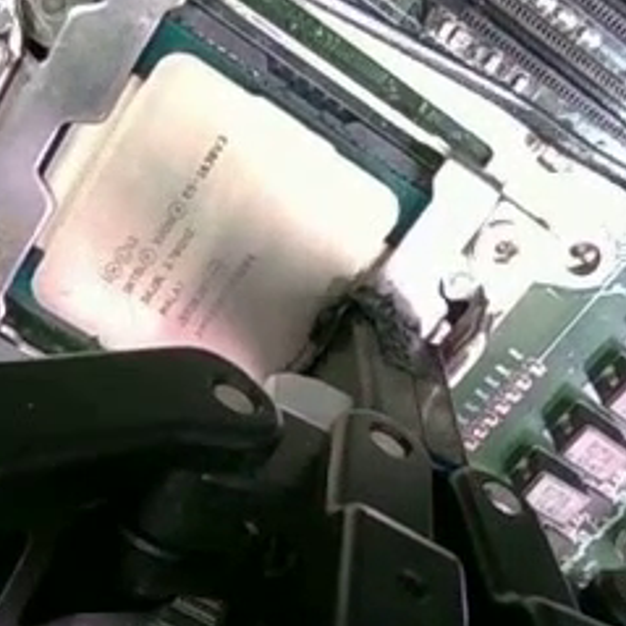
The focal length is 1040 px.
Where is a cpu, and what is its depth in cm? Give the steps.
Location: (216, 210)
Opposite edges: (72, 149), (319, 308)
Size in the image = sqrt((319 - 72)**2 + (308 - 149)**2) = 294 px
True size ~ 4.1 cm
Depth = focal length * true size / size in the image = 1040 * 4.1 / 294 = 14.5 cm
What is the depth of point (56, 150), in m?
0.141
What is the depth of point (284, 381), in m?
0.136
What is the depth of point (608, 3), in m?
0.135
